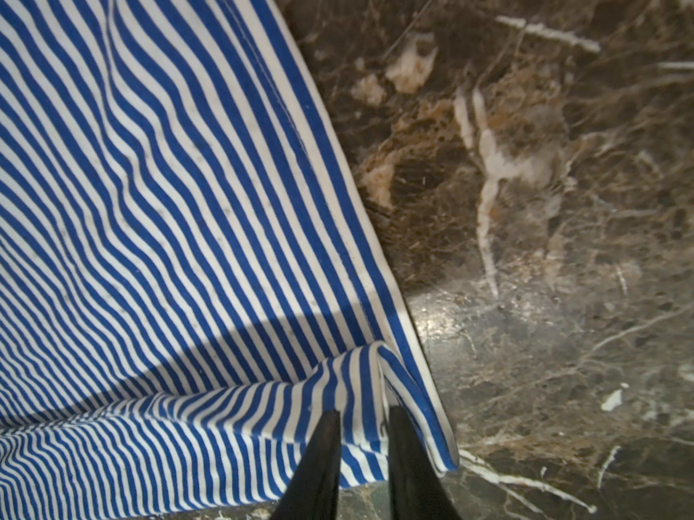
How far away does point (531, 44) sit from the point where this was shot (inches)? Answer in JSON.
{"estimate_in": 3.2}

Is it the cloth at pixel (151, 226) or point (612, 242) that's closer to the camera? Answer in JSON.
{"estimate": "point (612, 242)"}

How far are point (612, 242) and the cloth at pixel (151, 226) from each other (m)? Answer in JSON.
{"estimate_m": 0.181}

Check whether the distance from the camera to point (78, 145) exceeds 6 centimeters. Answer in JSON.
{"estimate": true}

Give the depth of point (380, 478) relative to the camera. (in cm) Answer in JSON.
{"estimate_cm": 15.3}

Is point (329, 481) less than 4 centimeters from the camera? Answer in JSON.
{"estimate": false}

